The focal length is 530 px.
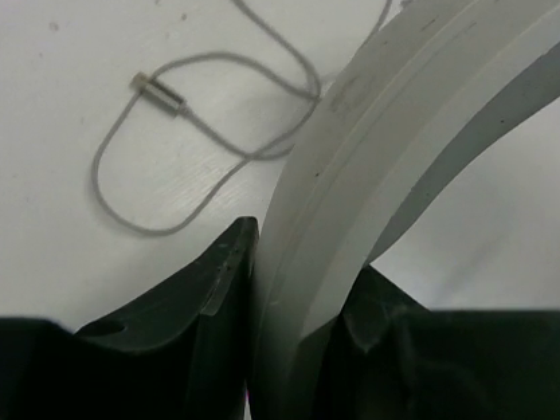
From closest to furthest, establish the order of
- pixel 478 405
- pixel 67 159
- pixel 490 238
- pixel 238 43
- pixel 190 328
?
pixel 478 405, pixel 190 328, pixel 67 159, pixel 238 43, pixel 490 238

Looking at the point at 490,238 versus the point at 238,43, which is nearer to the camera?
the point at 238,43

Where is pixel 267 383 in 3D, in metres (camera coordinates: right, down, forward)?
(-0.002, 0.030, 0.094)

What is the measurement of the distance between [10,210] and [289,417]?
0.371 meters

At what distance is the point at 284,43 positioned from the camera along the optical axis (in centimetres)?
47.1

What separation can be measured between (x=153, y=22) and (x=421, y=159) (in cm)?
41.7

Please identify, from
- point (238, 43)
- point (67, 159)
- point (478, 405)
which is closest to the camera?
point (478, 405)

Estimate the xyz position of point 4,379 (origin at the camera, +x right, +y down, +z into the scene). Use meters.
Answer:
(-0.016, 0.010, 0.032)

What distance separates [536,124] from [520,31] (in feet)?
1.742

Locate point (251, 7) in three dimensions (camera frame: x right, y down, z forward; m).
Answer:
(-0.027, -0.186, 0.465)

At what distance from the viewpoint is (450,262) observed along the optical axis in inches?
19.51

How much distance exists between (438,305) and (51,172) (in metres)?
0.355

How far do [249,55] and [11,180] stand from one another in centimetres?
21.9

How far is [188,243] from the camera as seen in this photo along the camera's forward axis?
432mm

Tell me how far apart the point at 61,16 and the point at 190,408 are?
0.438m

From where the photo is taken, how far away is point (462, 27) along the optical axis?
0.076 m

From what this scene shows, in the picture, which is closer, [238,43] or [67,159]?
[67,159]

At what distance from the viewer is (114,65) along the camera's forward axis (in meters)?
0.428

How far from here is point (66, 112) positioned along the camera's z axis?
416 millimetres

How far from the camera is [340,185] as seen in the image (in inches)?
3.15

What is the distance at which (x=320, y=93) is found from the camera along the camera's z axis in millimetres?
476

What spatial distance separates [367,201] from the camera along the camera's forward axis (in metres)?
0.077
